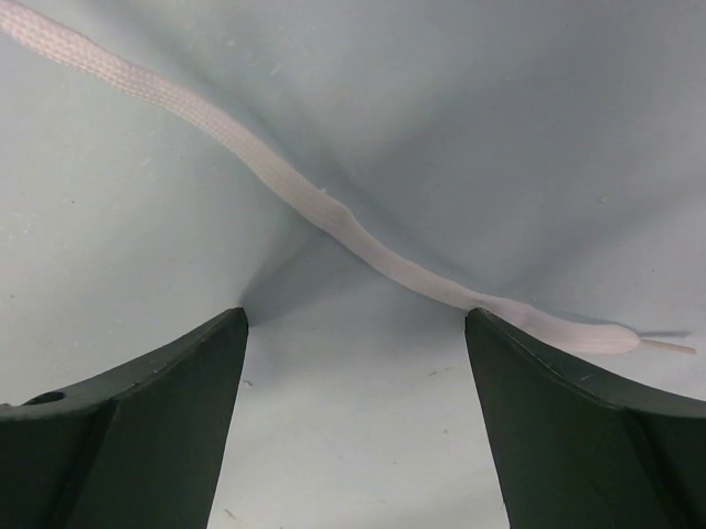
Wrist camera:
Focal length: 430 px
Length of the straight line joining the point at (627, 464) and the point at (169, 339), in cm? 14.4
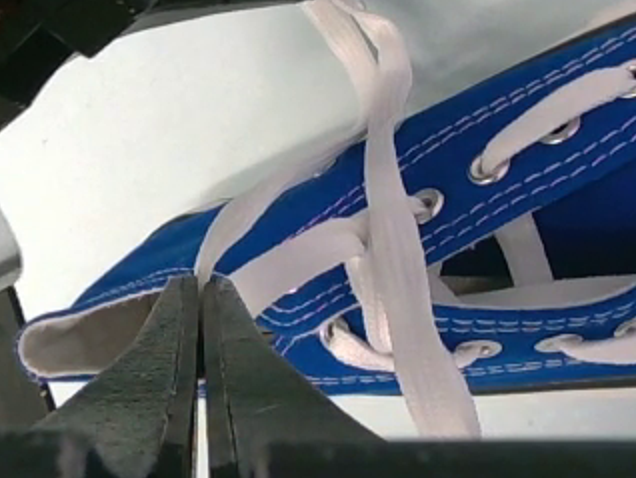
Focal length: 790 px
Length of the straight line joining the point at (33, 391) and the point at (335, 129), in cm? 20.7
